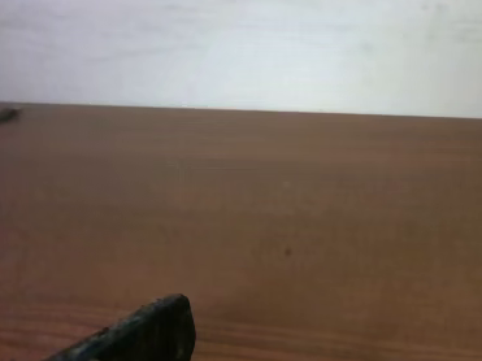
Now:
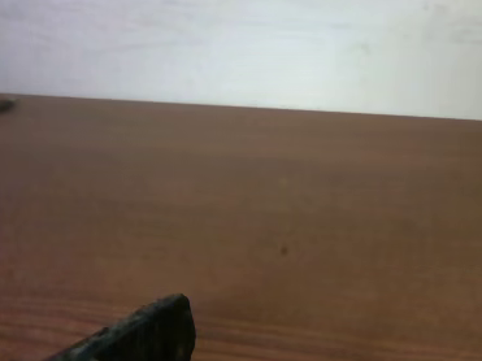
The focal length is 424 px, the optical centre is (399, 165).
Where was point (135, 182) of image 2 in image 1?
[139, 187]
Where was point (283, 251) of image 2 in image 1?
[287, 253]
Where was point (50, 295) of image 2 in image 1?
[55, 301]
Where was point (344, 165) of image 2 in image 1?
[347, 166]
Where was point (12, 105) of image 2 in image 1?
[15, 114]
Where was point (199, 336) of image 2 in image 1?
[203, 339]
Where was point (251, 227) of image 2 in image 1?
[254, 230]
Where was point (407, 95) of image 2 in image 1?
[408, 95]
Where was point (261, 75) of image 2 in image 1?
[262, 78]
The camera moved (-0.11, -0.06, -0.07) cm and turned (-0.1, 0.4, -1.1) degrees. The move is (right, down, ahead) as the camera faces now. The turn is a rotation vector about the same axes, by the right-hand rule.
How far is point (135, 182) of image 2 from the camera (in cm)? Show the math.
In image 1: (139, 187)
Lens distortion: small
Without the rotation = (139, 187) rotated by (0.1, -0.4, 1.1) degrees = (135, 181)
Shift in y = 181 - 182 = -1 px, too small to triangulate
Depth ≈ 45.1 cm
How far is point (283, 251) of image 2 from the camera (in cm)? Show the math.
In image 1: (287, 253)
Lens distortion: small
Without the rotation = (287, 253) rotated by (0.1, -0.4, 1.1) degrees = (282, 250)
Shift in x = 282 - 283 = -1 px, too small to triangulate
Depth ≈ 36.6 cm
